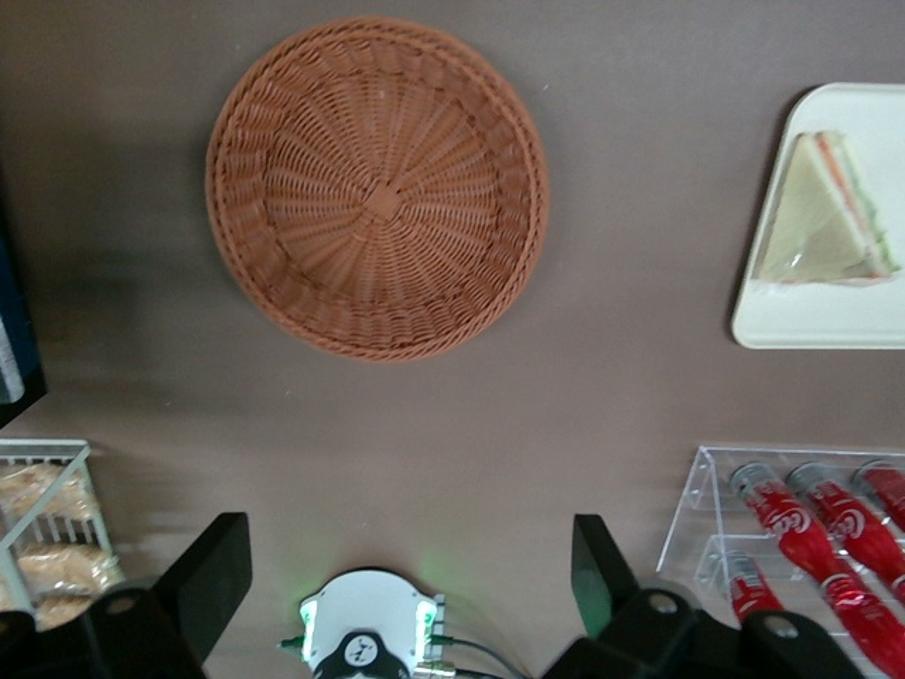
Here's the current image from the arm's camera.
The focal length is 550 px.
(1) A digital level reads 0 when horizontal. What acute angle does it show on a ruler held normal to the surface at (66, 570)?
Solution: 82 deg
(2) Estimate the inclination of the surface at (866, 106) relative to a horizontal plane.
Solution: 1 deg
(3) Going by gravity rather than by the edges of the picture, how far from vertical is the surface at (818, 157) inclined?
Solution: 84 deg
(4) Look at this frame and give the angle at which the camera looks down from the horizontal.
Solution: 64 deg
